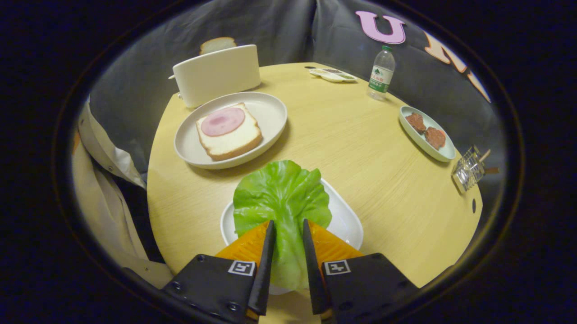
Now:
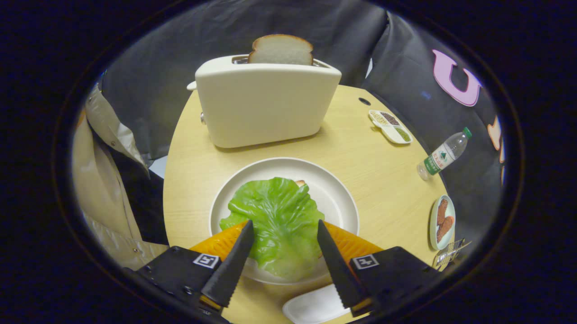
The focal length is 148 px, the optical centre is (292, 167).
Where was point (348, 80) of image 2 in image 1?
[297, 59]
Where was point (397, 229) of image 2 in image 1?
[354, 127]
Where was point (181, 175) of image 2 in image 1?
[171, 131]
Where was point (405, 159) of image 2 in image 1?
[353, 91]
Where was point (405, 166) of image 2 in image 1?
[351, 93]
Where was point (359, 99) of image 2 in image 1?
[305, 67]
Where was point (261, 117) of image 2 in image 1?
[215, 80]
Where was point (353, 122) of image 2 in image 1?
[295, 78]
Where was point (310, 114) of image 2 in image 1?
[247, 72]
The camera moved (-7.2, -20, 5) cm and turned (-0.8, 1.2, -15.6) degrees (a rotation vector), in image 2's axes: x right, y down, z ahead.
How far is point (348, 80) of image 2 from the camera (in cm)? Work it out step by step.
Same point in image 1: (297, 59)
Lens distortion: too large to triangulate
Depth ≈ 62.2 cm
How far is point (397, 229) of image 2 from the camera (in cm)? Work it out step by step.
Same point in image 1: (354, 127)
Lens distortion: too large to triangulate
Depth ≈ 21.5 cm
